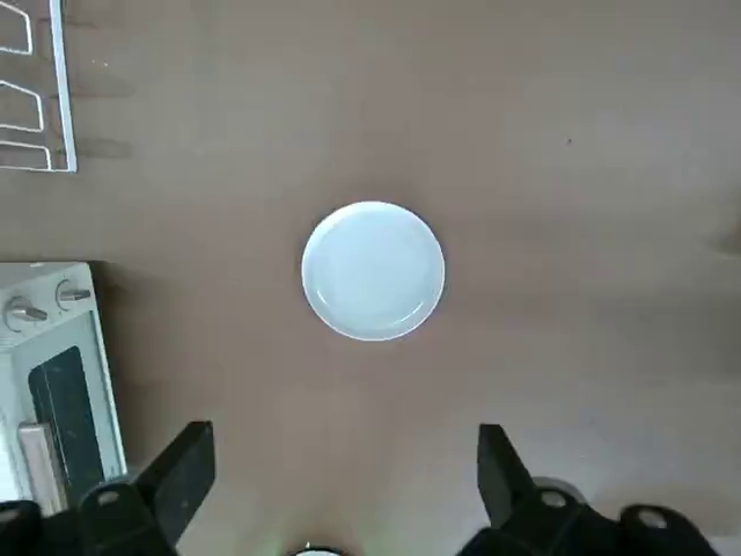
the plate at pixel (372, 263) vertical offset from gripper line, end-effector frame (millimeters; positive means down)	-22
